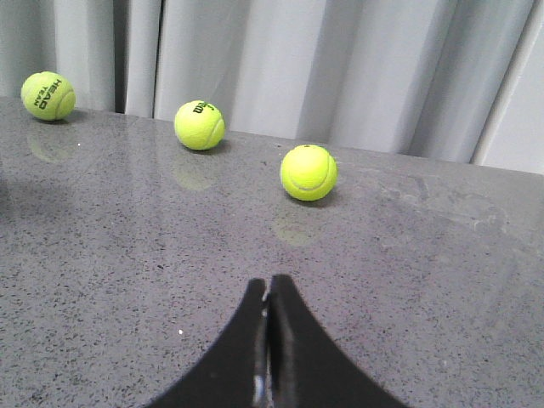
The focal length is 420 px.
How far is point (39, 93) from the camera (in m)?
0.564
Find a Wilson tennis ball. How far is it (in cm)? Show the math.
Position in the image: (308, 172)
Endpoints: (280, 172), (337, 172)
Span in pixels = 337 - 280 = 57 px
Physical span ≈ 6.5 cm
Depth = focal length · physical span / span in pixels = 420 · 6.5 / 57 = 47.9 cm
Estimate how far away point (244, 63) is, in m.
0.650
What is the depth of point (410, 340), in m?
0.326
